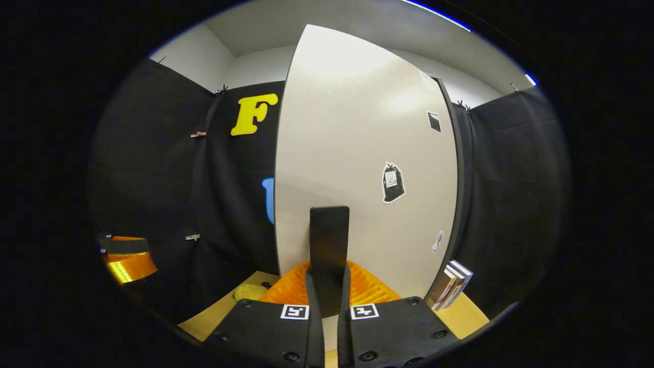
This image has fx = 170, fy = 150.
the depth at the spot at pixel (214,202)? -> 851 millimeters
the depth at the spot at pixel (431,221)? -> 237 millimeters
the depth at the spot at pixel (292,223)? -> 145 millimeters
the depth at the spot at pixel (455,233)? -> 282 millimeters
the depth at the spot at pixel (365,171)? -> 171 millimeters
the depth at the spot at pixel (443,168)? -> 247 millimeters
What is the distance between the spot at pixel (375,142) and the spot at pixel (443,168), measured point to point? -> 174 millimeters
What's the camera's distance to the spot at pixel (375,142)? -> 175 millimeters
